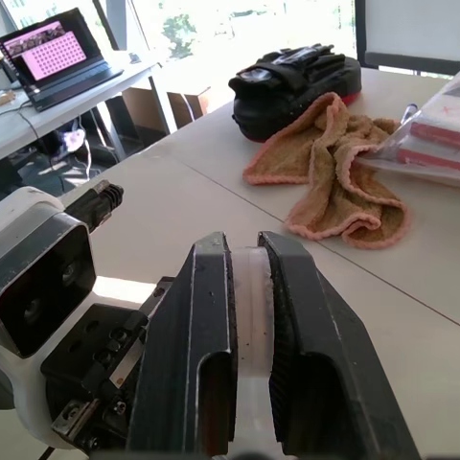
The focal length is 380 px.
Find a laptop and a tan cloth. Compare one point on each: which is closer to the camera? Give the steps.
Laptop: at (53, 55), depth ≈ 145.2 cm
Tan cloth: at (314, 150), depth ≈ 48.3 cm
Compare the depths: 48.3 < 145.2
Closer to the camera: tan cloth
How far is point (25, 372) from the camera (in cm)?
13.8
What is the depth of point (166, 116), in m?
1.58
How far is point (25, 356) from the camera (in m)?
0.12
